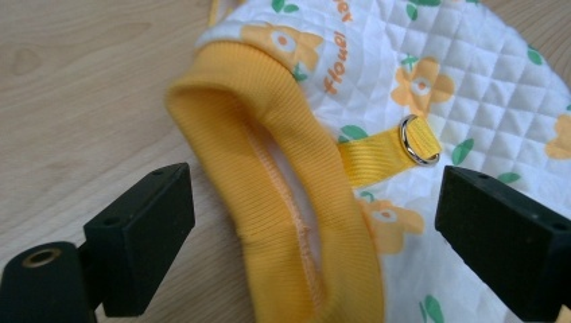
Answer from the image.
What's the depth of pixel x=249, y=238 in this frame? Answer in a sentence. It's roughly 100 millimetres from the lens.
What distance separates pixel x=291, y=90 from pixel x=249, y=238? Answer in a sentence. My estimate is 55 millimetres.
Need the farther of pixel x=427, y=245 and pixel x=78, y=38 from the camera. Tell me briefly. Pixel x=78, y=38.
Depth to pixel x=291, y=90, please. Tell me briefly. Estimated at 107 millimetres.
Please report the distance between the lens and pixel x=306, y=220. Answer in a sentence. Its depth is about 117 millimetres.
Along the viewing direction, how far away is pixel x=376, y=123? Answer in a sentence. That's 127 millimetres.
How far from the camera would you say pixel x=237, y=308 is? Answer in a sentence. The camera is 109 millimetres from pixel x=237, y=308.
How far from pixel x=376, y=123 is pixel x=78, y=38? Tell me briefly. roughly 148 millimetres
